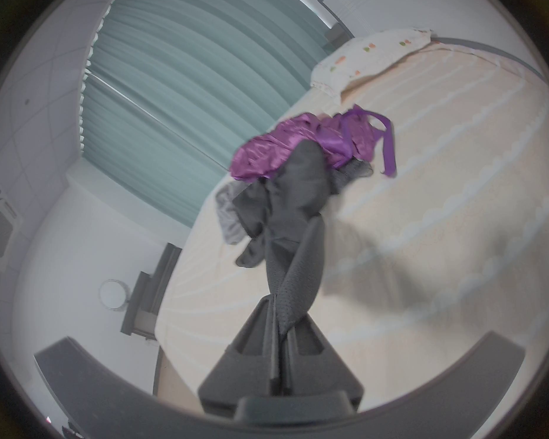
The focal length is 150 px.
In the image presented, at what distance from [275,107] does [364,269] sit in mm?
1474

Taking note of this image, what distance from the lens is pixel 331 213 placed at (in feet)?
0.74

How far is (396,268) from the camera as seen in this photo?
0.12m

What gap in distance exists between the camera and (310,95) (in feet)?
2.37

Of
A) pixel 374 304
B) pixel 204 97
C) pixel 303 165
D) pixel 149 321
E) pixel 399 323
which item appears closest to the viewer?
pixel 399 323

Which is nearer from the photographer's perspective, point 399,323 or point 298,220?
point 399,323

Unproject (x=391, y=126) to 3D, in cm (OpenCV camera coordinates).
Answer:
(20.2, -15.9, 19.6)

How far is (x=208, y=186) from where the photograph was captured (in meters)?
1.94

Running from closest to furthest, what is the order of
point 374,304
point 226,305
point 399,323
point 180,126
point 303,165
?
point 399,323 → point 374,304 → point 303,165 → point 226,305 → point 180,126

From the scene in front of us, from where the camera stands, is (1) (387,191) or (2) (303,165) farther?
(2) (303,165)

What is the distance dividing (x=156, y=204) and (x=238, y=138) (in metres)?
1.95

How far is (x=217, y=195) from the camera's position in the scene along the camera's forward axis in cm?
41.6

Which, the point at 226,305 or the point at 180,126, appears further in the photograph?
the point at 180,126

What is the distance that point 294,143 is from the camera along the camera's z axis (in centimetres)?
29.9

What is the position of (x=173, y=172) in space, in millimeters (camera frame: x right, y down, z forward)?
(-1353, -619, 1768)

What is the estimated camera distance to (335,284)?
0.545 feet

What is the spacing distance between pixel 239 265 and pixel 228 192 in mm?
192

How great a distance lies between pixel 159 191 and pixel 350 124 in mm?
2654

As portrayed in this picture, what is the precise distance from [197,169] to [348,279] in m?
2.00

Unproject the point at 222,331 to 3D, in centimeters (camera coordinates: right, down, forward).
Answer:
(-11.3, 24.2, 27.6)

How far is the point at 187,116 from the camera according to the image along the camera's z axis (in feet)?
3.99

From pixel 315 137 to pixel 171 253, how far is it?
282.1cm

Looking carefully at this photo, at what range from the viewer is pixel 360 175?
0.21 meters
